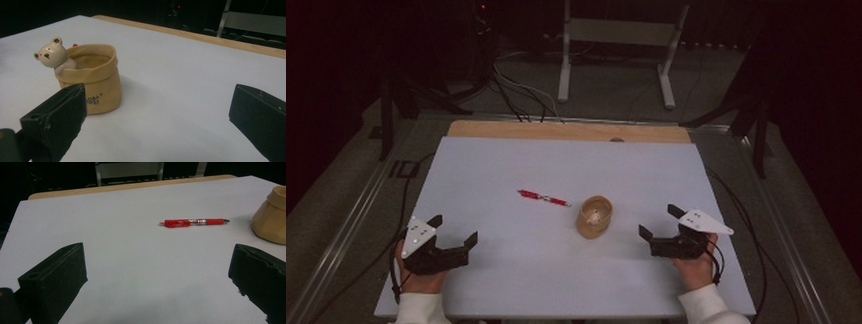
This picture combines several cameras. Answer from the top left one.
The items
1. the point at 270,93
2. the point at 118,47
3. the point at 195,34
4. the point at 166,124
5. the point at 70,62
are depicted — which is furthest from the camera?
the point at 195,34

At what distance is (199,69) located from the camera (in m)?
0.280

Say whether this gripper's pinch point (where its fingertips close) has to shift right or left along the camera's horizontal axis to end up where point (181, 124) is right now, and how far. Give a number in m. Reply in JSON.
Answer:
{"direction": "right", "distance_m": 0.041}

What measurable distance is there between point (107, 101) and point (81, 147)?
2.44 inches

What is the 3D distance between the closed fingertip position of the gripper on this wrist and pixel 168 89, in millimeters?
132

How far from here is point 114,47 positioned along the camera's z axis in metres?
0.373

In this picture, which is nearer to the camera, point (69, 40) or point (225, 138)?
point (225, 138)

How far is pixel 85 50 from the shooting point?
0.687 feet

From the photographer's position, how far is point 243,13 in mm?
1365

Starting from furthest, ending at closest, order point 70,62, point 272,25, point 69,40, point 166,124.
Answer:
point 272,25 → point 69,40 → point 166,124 → point 70,62

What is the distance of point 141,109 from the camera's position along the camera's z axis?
8.30 inches

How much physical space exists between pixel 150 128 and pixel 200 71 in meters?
0.154

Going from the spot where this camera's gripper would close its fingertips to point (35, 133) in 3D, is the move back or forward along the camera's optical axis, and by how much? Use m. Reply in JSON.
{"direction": "back", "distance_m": 0.057}

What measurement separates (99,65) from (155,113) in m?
0.109

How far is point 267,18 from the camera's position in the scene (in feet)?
4.210

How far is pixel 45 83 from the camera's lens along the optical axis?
0.876 feet

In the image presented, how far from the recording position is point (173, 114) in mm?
201

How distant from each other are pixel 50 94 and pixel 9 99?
0.212ft

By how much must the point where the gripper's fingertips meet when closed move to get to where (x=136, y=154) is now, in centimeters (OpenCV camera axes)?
(-1.6, 7.5, 4.9)

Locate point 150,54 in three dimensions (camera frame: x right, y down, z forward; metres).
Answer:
(0.018, -0.060, 0.334)

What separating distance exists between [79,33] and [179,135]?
42.8cm

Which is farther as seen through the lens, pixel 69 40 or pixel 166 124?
pixel 69 40

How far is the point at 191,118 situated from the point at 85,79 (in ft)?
0.463

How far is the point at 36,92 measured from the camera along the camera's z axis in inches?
9.74

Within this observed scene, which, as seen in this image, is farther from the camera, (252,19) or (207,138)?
(252,19)

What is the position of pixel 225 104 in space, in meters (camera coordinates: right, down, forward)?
(0.119, 0.035, 0.210)

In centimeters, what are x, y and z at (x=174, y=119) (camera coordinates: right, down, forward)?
(4.2, 5.1, 19.5)
